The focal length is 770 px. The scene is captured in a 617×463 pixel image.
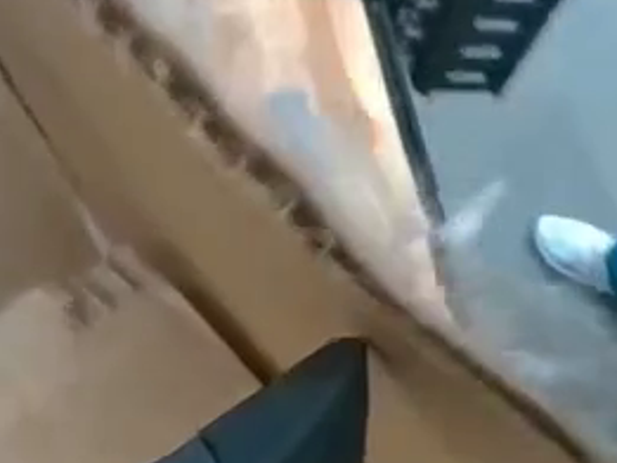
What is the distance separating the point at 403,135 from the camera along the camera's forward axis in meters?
0.619

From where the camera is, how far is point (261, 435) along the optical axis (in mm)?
75

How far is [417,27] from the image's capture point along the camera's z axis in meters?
0.689

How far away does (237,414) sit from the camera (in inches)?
3.20

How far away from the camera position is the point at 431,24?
0.690 metres

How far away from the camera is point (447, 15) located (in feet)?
2.254
